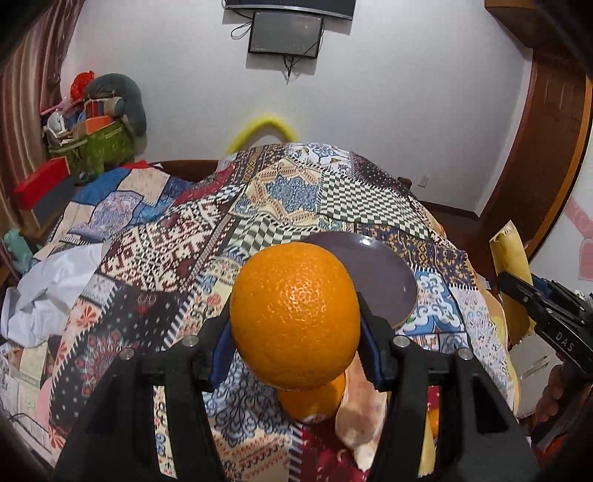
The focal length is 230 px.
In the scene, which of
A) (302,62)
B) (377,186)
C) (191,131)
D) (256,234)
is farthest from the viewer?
(191,131)

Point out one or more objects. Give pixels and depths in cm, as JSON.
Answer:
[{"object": "empty purple plate", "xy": [378, 274], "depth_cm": 32.8}, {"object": "patchwork quilt", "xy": [167, 252], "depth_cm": 30.0}]

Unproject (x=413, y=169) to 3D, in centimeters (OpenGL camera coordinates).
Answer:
(90.5, 54.2, -155.0)

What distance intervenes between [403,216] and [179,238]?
1.538 ft

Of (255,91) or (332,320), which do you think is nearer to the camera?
(332,320)

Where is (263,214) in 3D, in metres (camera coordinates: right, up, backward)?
(-0.059, 0.042, -0.392)

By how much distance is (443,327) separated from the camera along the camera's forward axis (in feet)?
0.83

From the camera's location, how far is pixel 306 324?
71mm

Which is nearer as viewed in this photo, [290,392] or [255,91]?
[290,392]

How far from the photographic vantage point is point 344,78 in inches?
44.05

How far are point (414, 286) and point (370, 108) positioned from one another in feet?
4.44

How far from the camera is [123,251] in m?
0.28

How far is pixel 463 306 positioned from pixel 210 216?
0.47 m

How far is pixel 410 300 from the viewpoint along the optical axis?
0.901 feet

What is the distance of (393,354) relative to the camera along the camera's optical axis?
0.07 meters

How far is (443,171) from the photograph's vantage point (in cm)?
155.1

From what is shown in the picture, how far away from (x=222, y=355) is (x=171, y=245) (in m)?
0.29

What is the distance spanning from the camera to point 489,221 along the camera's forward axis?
1606 mm
